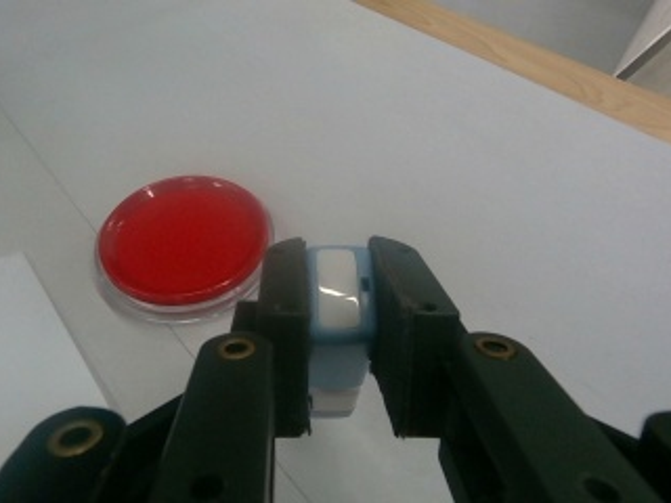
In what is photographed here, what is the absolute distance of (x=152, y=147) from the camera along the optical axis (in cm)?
25.8

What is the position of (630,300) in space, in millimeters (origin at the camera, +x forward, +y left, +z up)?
(214, -131, -22)

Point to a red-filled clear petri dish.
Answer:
(183, 244)

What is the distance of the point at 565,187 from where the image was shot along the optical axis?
261 millimetres

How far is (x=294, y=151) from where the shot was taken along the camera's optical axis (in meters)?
0.264

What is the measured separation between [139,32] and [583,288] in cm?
35.3

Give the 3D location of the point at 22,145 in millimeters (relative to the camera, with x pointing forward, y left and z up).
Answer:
(252, 185, 62)

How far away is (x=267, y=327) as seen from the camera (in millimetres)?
75

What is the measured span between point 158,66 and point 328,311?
0.298 m

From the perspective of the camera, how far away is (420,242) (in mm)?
227

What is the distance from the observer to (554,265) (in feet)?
0.734

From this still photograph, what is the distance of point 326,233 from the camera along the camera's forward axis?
0.226 m

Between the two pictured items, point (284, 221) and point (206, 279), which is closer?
point (206, 279)

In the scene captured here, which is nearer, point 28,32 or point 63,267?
point 63,267

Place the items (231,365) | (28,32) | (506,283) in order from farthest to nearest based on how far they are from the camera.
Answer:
(28,32)
(506,283)
(231,365)

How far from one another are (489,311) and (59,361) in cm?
17.9

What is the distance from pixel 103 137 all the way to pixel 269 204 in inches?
4.57

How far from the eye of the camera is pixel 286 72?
1.055 ft
